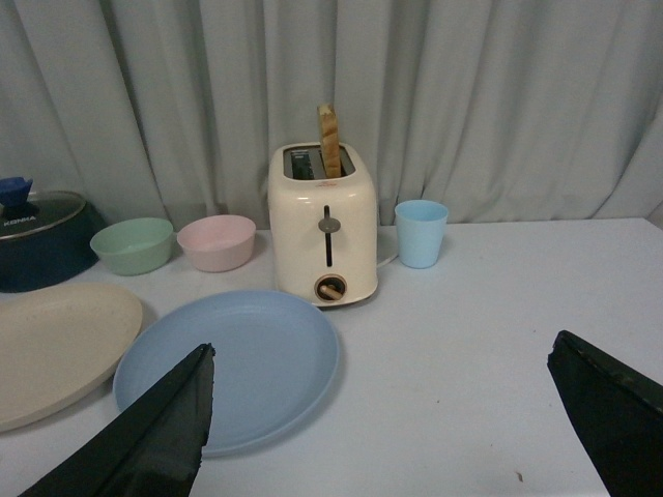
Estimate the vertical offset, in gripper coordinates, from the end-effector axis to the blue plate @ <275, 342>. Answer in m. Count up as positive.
-0.259
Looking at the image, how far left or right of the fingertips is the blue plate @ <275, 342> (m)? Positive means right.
-0.075
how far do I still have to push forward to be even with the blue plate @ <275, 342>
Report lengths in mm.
287
